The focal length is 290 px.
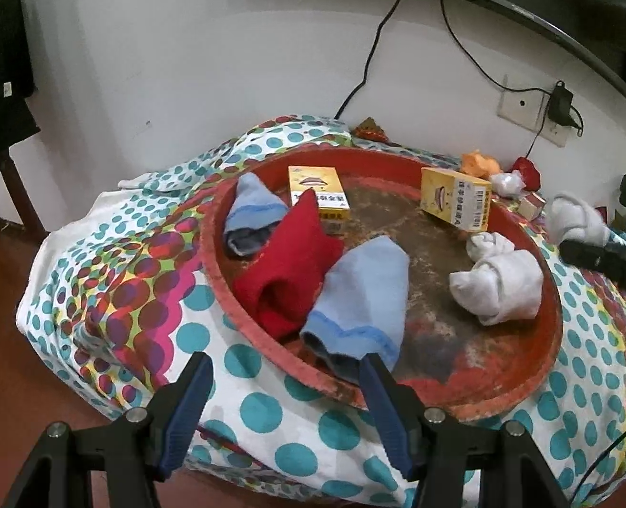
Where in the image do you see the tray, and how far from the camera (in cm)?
(456, 354), 18.5 cm

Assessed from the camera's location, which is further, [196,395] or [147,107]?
[147,107]

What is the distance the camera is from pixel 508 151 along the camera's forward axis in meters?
0.445

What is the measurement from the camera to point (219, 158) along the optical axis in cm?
46.2

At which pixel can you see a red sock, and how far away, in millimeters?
[290, 266], 166 millimeters

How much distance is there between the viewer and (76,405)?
56.7cm

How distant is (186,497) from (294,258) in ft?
2.356

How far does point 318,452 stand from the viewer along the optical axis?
13.1cm

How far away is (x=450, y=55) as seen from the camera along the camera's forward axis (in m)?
0.373

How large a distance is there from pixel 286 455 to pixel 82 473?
11.2cm

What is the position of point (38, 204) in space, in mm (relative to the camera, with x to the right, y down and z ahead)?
(-1193, -253, 848)

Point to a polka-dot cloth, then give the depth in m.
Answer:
(138, 283), 0.202 m

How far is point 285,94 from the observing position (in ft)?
1.606

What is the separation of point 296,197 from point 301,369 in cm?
16.7

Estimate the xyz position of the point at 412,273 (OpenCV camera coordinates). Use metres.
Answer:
(0.087, 0.016, 0.244)

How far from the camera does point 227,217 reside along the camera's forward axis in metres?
0.229

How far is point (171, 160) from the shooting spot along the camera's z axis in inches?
24.54

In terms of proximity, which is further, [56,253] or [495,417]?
[56,253]

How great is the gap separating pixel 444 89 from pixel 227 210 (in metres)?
0.435

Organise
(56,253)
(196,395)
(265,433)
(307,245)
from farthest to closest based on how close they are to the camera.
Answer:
(56,253) → (307,245) → (265,433) → (196,395)
